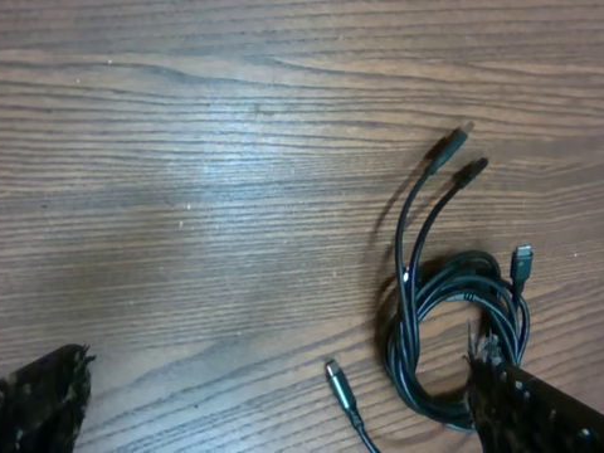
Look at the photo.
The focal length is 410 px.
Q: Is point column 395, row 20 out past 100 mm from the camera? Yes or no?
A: Yes.
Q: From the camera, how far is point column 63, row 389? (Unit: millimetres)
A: 81 mm.
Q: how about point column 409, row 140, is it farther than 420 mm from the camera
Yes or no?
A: No.
